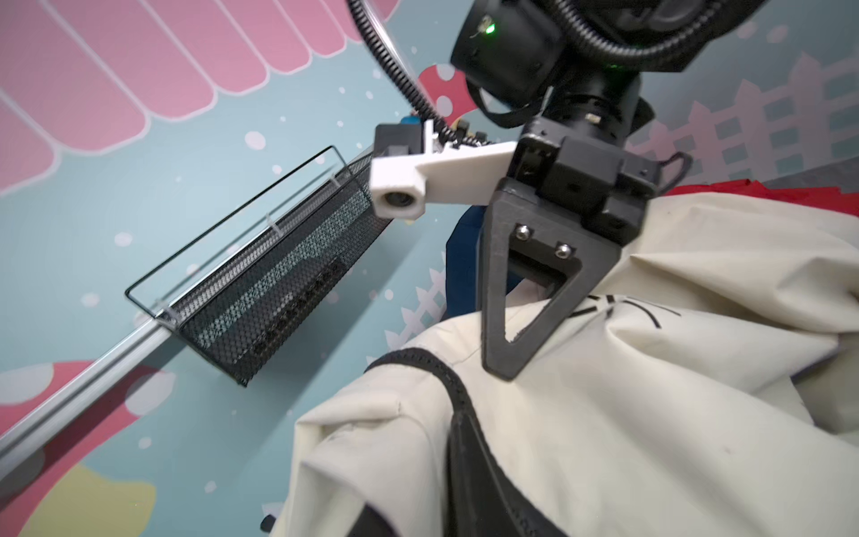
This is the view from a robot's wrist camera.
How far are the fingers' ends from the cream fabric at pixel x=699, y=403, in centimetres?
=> 9.3
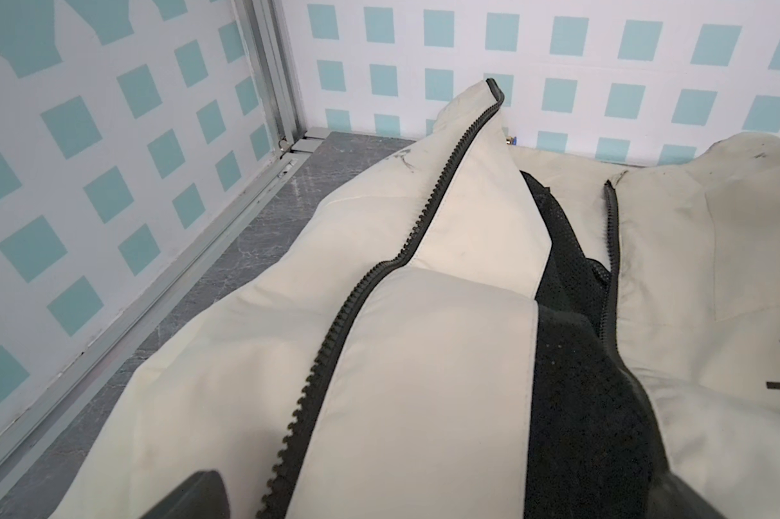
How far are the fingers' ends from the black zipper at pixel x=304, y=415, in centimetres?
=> 4.0
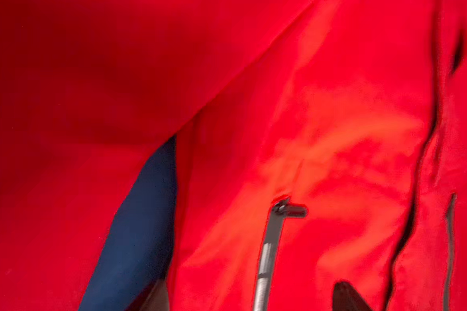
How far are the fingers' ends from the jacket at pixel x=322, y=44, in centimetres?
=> 15.0
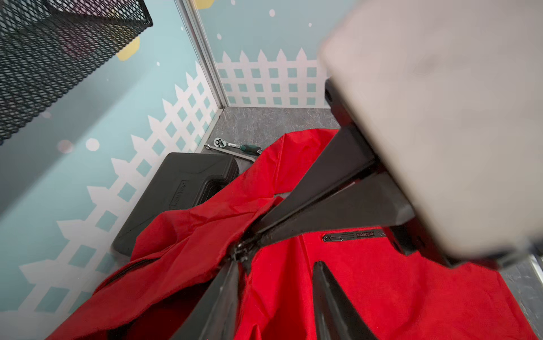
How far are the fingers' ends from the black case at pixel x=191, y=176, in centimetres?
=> 39.9
